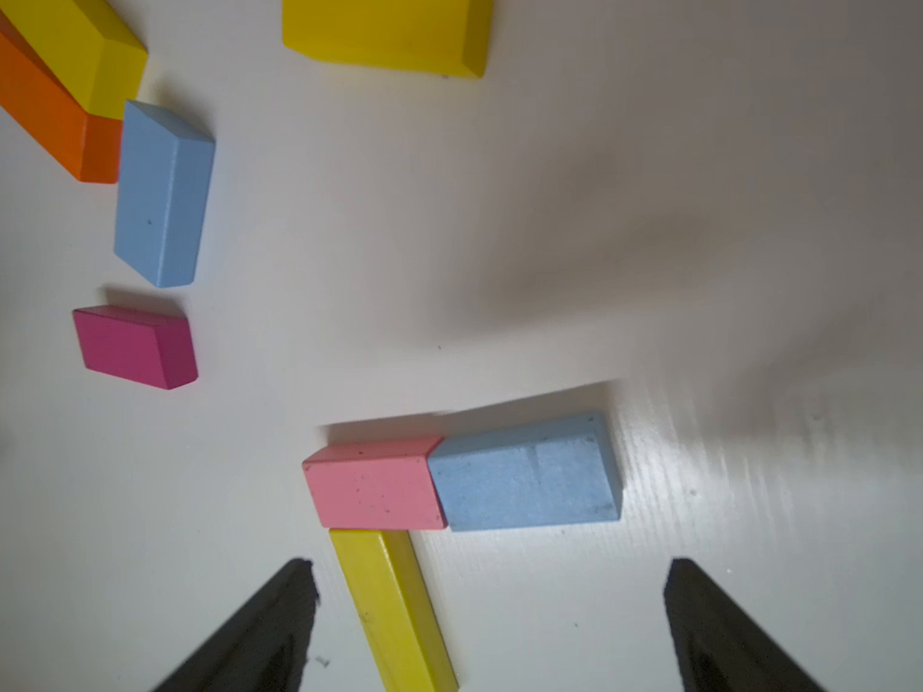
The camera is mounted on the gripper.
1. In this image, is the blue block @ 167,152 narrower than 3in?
Yes.
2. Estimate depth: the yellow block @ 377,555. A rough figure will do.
It's roughly 6in from the lens.
